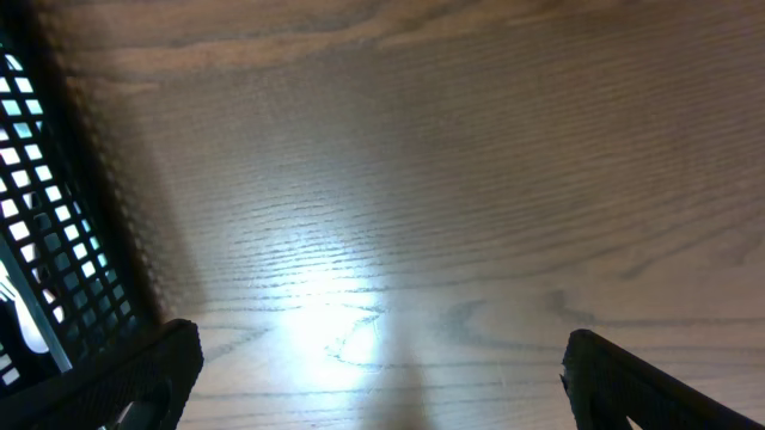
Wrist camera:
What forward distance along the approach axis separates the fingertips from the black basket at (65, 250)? 12.0 cm
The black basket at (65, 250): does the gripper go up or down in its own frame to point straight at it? Down
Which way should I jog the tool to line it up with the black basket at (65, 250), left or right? Left
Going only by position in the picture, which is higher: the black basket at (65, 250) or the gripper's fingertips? The black basket at (65, 250)
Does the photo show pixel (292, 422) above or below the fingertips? Below
